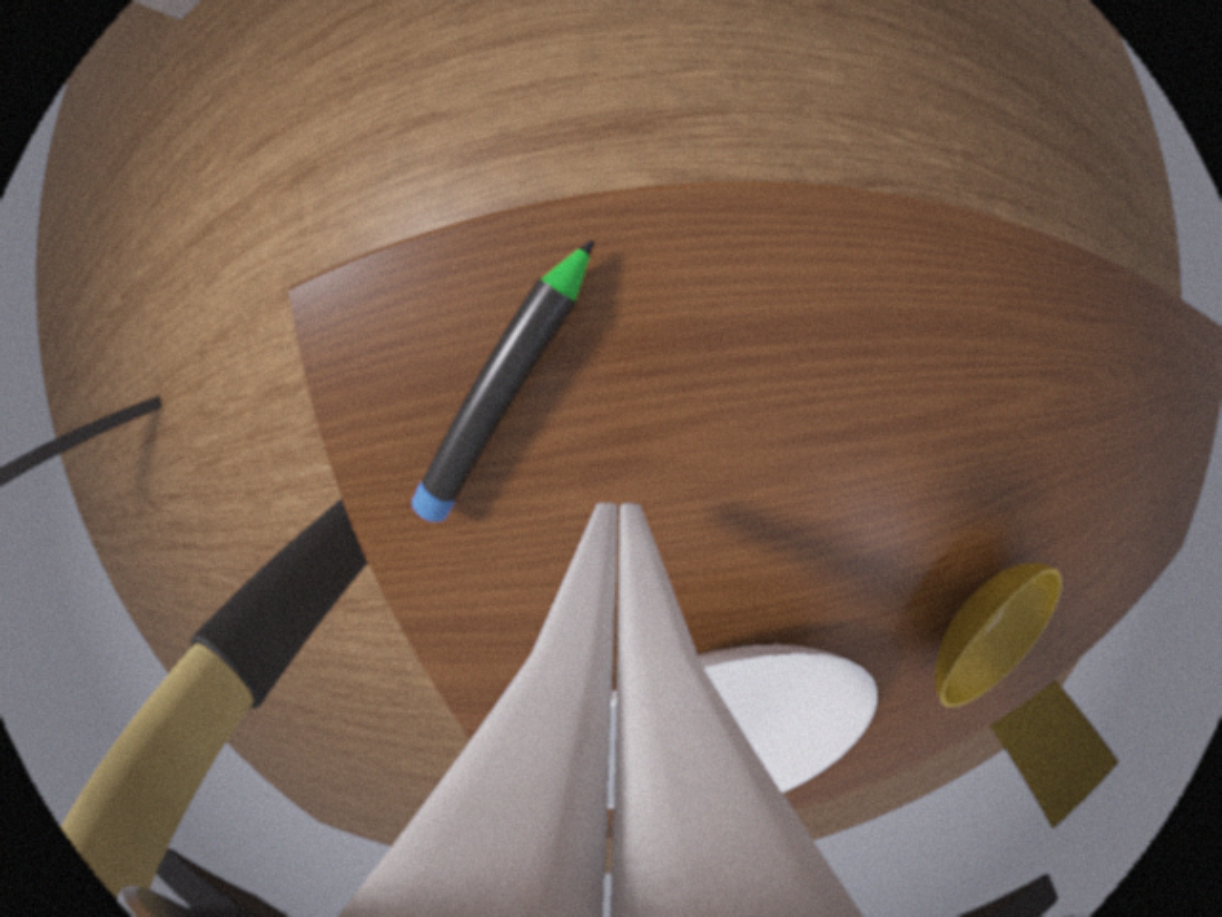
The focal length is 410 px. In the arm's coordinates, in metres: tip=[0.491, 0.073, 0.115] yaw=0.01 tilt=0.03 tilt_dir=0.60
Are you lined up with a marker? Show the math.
Marker: at (501, 383)
Going straight down, the gripper lands at: (617, 470)
Gap right in the picture: about -0.041 m
Gap up in the picture: about 0.037 m
Picture right, in the arm's axes = (cos(yaw), sin(yaw)) = (cos(0.01), sin(0.01)) = (1.000, 0.010)
Picture up, in the arm's axes = (-sin(yaw), cos(yaw)) = (-0.010, 1.000)
Move = gap right * picture right + gap up * picture up = -0.041 * (1.000, 0.010) + 0.037 * (-0.010, 1.000) = (-0.041, 0.037) m
Goal = tip + move = (0.491, 0.073) + (-0.041, 0.037) = (0.450, 0.110) m
Length of the move = sqrt((-0.041)^2 + 0.037^2) = 0.055 m
Lined up (within 0.02 m)? 0.055 >= 0.02, so no
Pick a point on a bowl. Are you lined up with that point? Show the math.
Bowl: at (999, 635)
Going straight down, the gripper lands at: (617, 470)
Gap right in the picture: about 0.307 m
Gap up in the picture: about -0.136 m
Picture right, in the arm's axes = (cos(yaw), sin(yaw)) = (cos(0.01), sin(0.01)) = (1.000, 0.010)
Picture up, in the arm's axes = (-sin(yaw), cos(yaw)) = (-0.010, 1.000)
Move = gap right * picture right + gap up * picture up = 0.307 * (1.000, 0.010) + (-0.136) * (-0.010, 1.000) = (0.308, -0.133) m
Goal = tip + move = (0.491, 0.073) + (0.308, -0.133) = (0.799, -0.060) m
Length of the move = sqrt(0.308^2 + (-0.133)^2) = 0.335 m
Lined up (within 0.02 m)? 0.335 >= 0.02, so no
